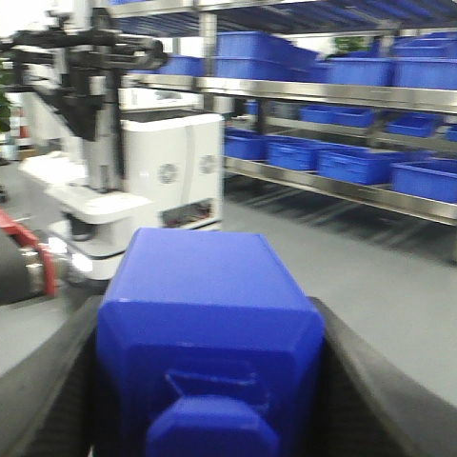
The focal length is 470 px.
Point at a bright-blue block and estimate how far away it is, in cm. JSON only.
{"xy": [207, 285], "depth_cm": 10.2}
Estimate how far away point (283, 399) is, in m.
0.092
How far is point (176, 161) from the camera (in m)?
2.042
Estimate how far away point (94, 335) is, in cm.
10.0
